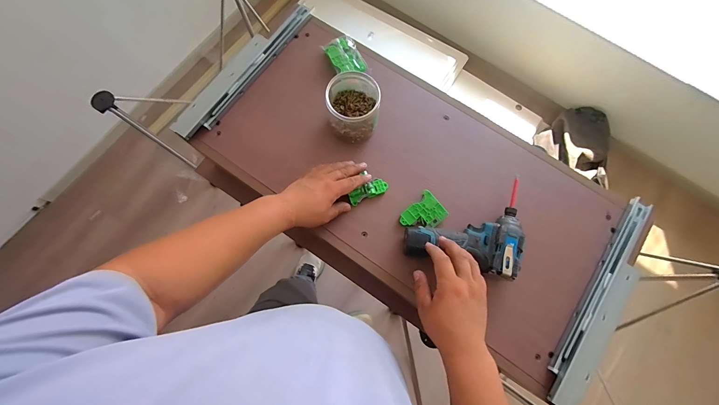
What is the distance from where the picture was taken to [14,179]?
48.55 inches

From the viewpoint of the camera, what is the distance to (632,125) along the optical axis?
6.688 ft

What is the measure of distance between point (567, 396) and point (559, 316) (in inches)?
5.26

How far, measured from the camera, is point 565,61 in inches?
91.10

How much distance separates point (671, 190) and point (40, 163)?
3.123 m

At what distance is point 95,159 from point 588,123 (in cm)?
256.9

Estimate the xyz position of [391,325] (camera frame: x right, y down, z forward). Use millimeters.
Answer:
(143, 544, 1342)

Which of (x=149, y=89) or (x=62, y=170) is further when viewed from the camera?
(x=149, y=89)

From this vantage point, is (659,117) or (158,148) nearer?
(158,148)

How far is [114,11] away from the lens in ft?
4.000

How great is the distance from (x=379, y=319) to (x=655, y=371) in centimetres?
118.5

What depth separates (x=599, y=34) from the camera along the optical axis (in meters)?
2.119

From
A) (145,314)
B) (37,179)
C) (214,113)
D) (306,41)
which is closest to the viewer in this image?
(145,314)

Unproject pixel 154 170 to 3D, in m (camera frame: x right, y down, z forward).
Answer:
(-1.068, -0.166, 1.578)

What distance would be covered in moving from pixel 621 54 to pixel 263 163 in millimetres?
2570

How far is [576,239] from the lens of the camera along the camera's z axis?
23.93 inches

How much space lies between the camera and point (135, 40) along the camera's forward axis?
1381mm

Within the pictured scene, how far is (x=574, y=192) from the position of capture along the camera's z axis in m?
0.642

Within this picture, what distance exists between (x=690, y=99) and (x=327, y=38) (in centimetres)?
222.7

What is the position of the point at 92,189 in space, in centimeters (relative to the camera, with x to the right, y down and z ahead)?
(-132.9, -6.4, 151.1)

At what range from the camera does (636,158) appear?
1775mm

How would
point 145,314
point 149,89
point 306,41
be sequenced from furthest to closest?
1. point 149,89
2. point 306,41
3. point 145,314

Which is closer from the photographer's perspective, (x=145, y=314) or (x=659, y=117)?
(x=145, y=314)
